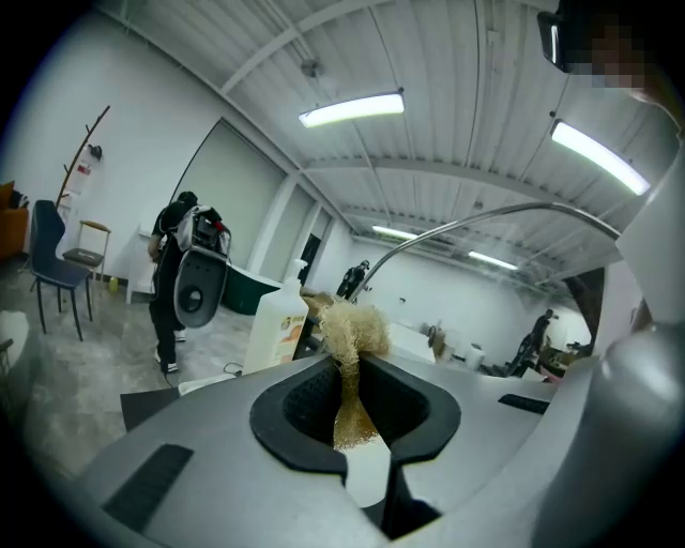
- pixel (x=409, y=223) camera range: 3630 mm.
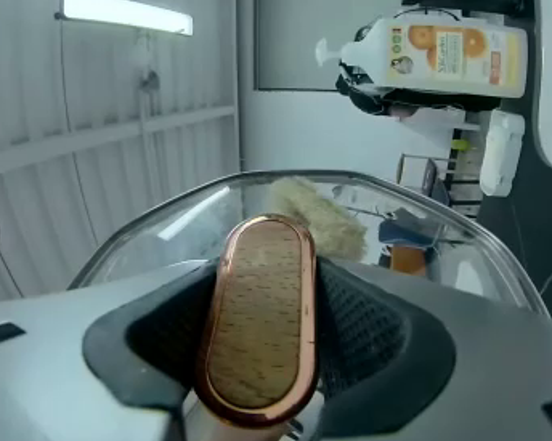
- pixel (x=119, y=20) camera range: 1072 mm.
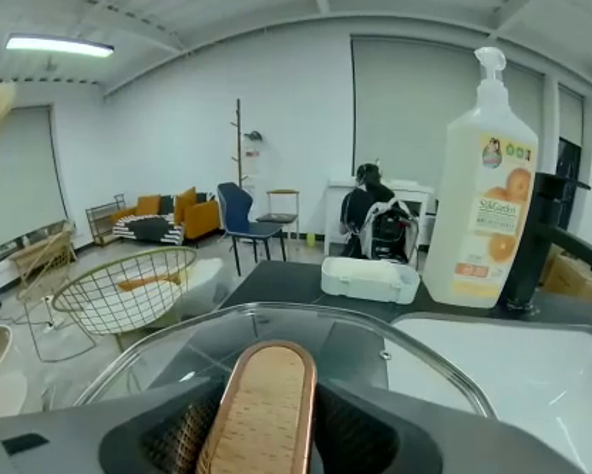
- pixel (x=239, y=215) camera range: 1912 mm.
